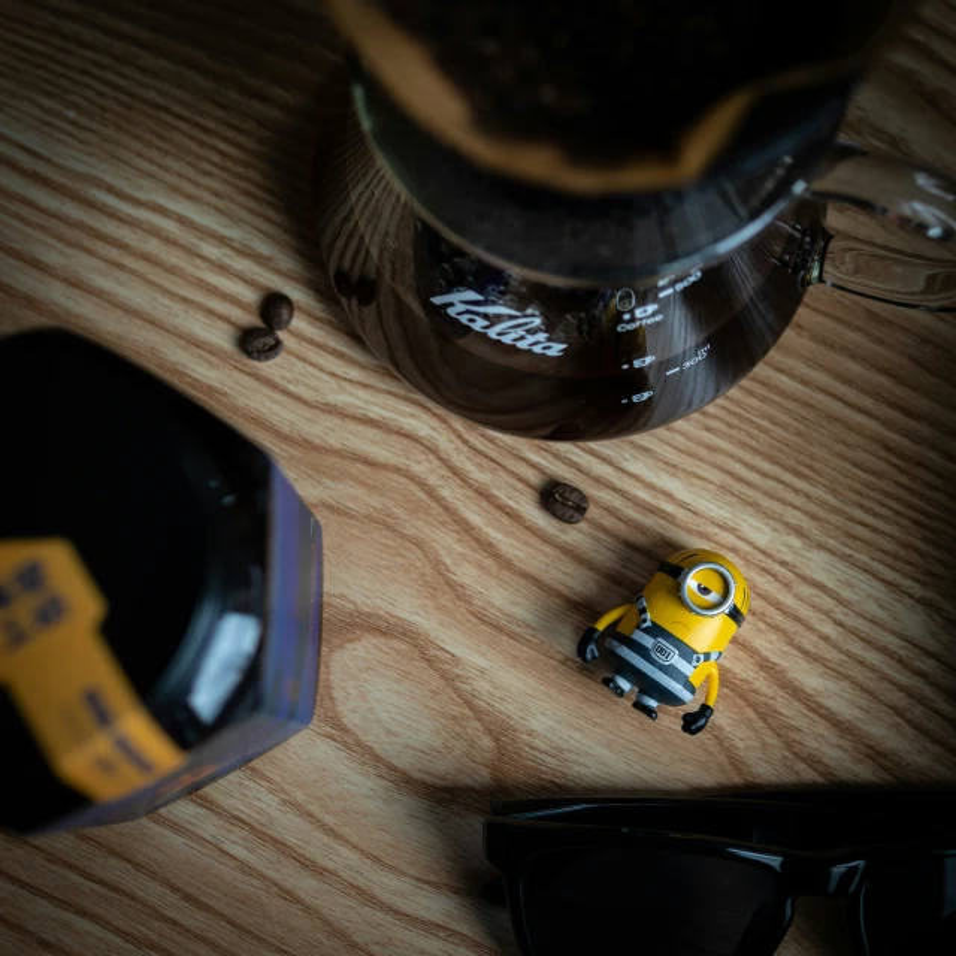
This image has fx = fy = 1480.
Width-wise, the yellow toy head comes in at 2 centimeters.
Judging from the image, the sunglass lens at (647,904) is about 6 centimeters long.
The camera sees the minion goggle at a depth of 31 centimeters.
